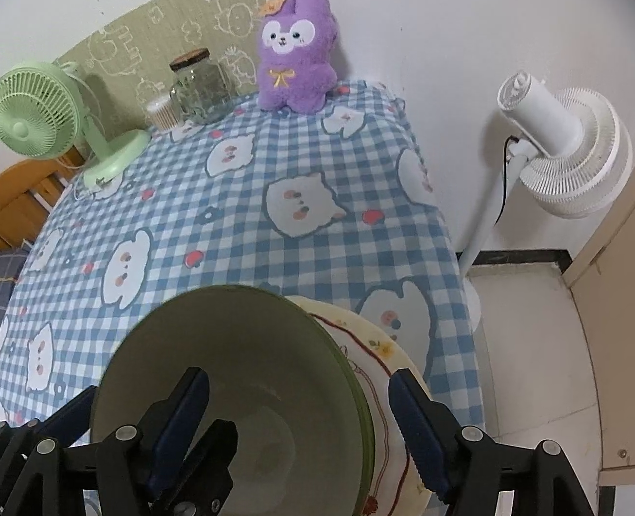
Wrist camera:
[request] Along the viewing direction, how far away is the spot at pixel (260, 302)? Reply in plain English.
[reply] Its depth is about 4.5 inches.
[request] Along the viewing direction, how far away is the spot at pixel (388, 71)? Reply in plain English.
[reply] Its depth is about 19.6 inches.
[request] Along the viewing direction, how far away is the spot at pixel (170, 248)? Reply in plain English.
[reply] Its depth is about 12.6 inches.
[request] Along the viewing direction, how far away is the spot at pixel (124, 132)? Reply in plain English.
[reply] Its depth is about 21.9 inches.
[request] Along the viewing direction, how far away is the spot at pixel (274, 369)? Reply in plain English.
[reply] Its depth is about 4.9 inches.
[request] Along the viewing direction, how far away is the spot at pixel (386, 477)? Reply in plain English.
[reply] Its depth is about 5.1 inches.
[request] Work out how far the spot at pixel (556, 308) is from the camera's viewpoint. Reply in plain English.
[reply] Maybe 35.9 inches.
